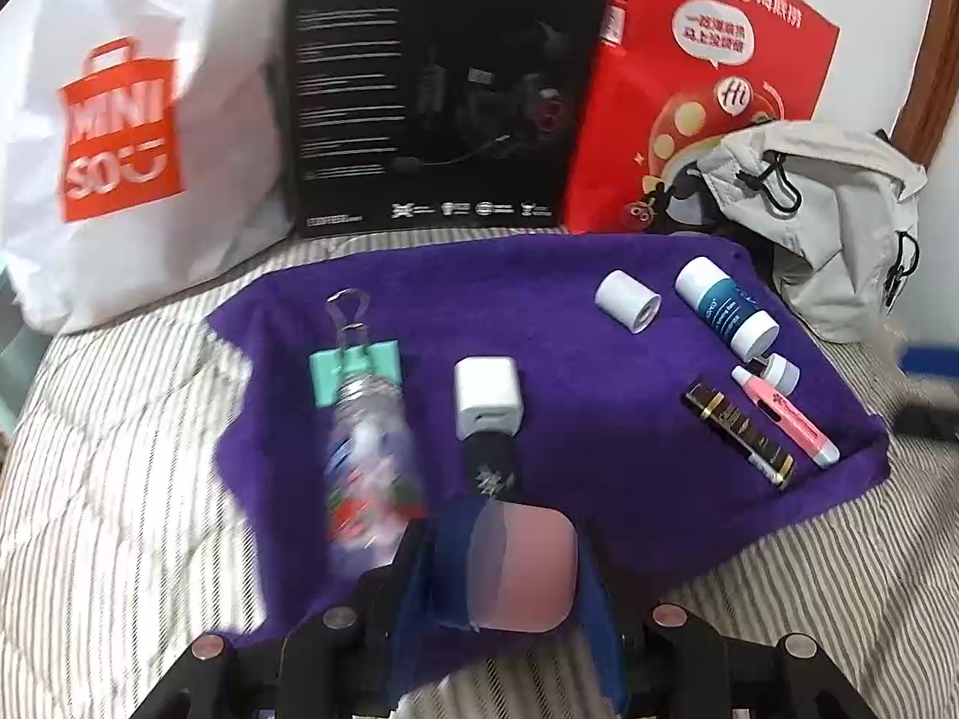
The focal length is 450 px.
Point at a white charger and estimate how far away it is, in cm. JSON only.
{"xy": [487, 389], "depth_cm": 19.8}
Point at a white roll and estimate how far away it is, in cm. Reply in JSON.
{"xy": [621, 296], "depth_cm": 26.1}
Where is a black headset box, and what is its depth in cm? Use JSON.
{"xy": [438, 55], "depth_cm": 21.7}
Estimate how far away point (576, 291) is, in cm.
28.7
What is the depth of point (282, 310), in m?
0.213
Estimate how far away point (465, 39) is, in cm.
21.2
